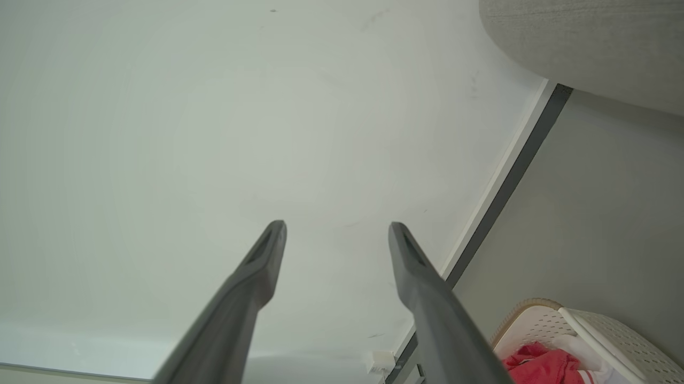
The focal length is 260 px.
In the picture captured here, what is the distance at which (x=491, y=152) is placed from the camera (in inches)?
22.88

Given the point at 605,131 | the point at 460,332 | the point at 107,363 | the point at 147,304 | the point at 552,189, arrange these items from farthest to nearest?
the point at 107,363 → the point at 147,304 → the point at 552,189 → the point at 605,131 → the point at 460,332

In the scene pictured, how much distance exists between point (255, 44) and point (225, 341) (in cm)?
51.7

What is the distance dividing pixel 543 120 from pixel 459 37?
259 mm

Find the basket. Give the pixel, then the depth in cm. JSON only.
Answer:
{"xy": [539, 320], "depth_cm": 41.9}

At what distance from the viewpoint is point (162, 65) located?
452 mm

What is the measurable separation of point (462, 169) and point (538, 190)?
0.169m

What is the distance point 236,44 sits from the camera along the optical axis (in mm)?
443

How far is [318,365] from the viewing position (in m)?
1.039

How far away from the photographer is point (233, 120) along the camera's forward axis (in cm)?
51.3

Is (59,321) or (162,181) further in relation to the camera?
(59,321)

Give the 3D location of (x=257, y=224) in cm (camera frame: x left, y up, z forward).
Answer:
(21.0, -2.9, 65.3)

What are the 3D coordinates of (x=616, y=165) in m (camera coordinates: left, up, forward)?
(-0.469, 0.083, 0.421)

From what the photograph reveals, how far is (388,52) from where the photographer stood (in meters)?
0.463

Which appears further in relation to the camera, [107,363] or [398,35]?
[107,363]

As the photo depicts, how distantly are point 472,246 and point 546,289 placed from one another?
221 mm

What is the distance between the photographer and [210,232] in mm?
659

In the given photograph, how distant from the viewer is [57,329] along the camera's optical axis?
0.825m
